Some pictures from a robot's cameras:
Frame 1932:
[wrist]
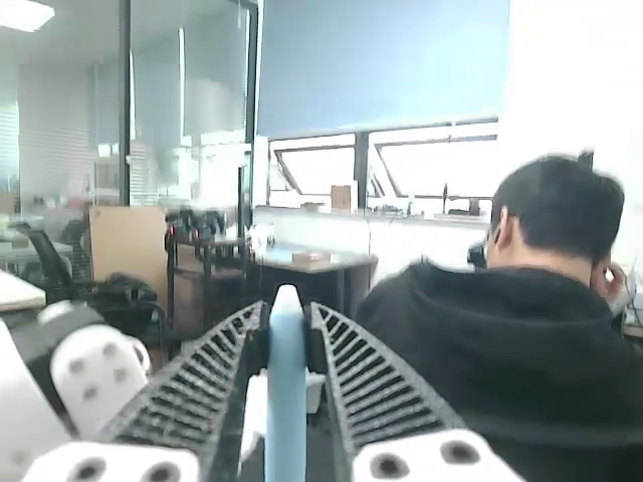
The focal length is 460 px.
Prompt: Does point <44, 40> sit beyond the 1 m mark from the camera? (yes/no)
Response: yes

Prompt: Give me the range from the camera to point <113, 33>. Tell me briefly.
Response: Close to 2.88 m.

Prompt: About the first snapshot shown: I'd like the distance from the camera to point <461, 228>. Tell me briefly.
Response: Maybe 2.72 m.

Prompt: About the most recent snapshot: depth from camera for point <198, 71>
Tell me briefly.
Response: Roughly 3.28 m from the viewpoint.

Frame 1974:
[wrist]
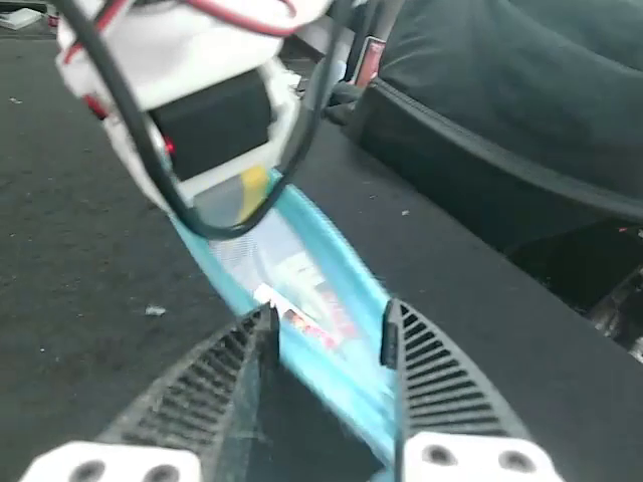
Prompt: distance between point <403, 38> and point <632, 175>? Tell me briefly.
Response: About 0.31 m, straight-line.

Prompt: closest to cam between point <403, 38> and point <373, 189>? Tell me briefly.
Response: Closer: point <373, 189>

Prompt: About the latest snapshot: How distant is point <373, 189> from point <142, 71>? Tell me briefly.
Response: Looks like 0.37 m.

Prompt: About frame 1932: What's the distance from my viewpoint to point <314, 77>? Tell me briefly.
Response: 3.19 m, roughly.

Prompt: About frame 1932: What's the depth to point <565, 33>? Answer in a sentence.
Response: The camera is 2.22 m from point <565, 33>.

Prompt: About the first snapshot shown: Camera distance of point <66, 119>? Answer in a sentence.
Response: It's 2.75 m away.

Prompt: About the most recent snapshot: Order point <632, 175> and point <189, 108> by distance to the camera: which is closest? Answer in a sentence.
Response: The closer one is point <189, 108>.

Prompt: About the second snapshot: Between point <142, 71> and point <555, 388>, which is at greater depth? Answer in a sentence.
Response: The more distant is point <555, 388>.

